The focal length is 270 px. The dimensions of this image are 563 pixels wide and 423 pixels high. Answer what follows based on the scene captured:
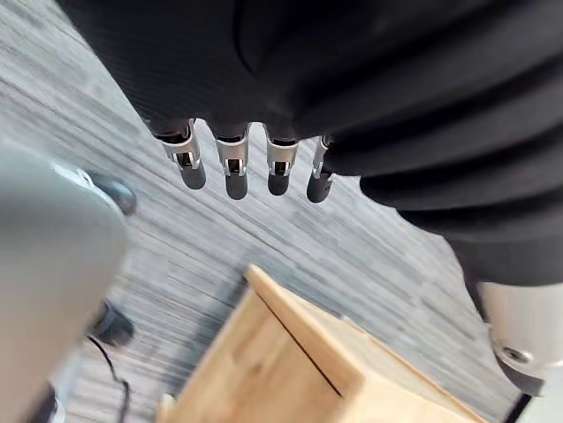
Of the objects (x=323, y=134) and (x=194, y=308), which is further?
(x=194, y=308)

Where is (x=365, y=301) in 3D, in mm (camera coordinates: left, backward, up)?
(-264, -818, -282)

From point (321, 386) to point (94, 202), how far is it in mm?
262

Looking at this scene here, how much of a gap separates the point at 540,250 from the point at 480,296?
0.04 meters

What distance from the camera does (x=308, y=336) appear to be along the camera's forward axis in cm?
31.9

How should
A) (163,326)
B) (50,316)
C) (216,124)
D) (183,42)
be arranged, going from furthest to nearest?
(163,326)
(50,316)
(216,124)
(183,42)

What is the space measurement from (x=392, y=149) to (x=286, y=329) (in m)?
0.35

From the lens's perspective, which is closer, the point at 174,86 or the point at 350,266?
the point at 174,86

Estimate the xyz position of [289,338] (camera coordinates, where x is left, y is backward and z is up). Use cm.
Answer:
(-1.1, -34.7, -16.8)

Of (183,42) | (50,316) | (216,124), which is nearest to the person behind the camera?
(183,42)

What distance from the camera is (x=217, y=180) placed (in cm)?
59.1

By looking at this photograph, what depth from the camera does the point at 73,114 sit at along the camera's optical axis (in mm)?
480

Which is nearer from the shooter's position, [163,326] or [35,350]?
[35,350]

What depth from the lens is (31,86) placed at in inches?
17.86

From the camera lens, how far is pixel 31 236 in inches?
4.11

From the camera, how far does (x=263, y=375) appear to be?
13.74 inches

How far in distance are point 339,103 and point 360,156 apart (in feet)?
0.05

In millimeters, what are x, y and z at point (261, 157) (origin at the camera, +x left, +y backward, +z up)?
(45, -612, 121)

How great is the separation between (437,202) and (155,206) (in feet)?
1.89

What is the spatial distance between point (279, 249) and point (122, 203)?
359 millimetres

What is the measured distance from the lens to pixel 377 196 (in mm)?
86

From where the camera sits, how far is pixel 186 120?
109mm

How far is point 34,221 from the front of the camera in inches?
5.28
